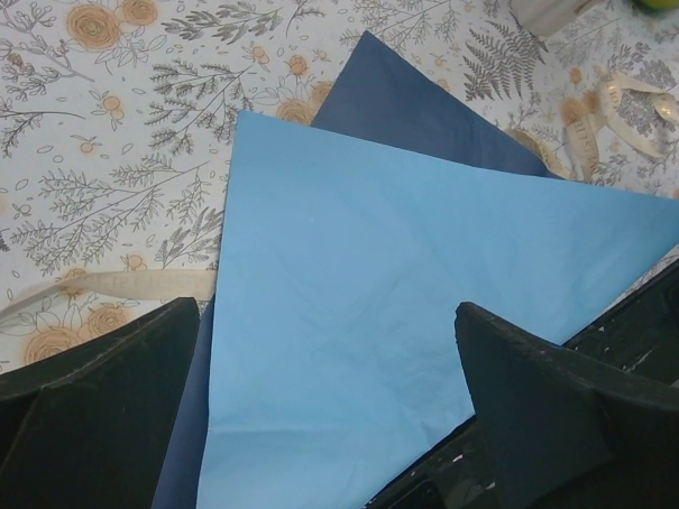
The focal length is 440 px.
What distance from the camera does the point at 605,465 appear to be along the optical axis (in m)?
0.070

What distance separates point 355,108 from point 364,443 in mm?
314

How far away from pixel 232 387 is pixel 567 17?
0.534 meters

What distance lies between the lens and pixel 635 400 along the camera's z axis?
0.214 ft

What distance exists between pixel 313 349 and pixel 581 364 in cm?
30.3

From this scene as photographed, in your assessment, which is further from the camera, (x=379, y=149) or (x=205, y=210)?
(x=379, y=149)

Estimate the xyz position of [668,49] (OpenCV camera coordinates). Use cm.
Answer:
(47.9, -29.9, 64.9)

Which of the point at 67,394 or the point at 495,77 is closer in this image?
the point at 67,394

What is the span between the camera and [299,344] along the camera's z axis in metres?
0.375

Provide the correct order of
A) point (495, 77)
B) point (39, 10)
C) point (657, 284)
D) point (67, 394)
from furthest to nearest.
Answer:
1. point (657, 284)
2. point (495, 77)
3. point (39, 10)
4. point (67, 394)

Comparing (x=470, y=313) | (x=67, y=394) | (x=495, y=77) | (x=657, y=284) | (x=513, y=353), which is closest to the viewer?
(x=67, y=394)

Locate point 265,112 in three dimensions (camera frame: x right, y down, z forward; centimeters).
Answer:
(-6.8, -13.0, 40.1)

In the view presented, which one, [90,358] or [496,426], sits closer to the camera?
[90,358]

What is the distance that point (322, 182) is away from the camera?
0.410m

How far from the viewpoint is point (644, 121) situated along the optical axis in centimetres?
60.9

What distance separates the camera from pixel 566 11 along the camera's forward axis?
0.498 meters

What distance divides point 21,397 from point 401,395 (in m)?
0.373

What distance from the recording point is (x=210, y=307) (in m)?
0.361

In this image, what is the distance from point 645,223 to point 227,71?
50.4 cm

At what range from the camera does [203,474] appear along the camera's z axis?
0.315 m

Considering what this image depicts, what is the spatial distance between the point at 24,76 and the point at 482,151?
429 millimetres

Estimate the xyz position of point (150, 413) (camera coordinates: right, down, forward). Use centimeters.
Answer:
(-4.8, 4.1, 11.1)

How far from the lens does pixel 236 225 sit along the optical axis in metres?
0.376
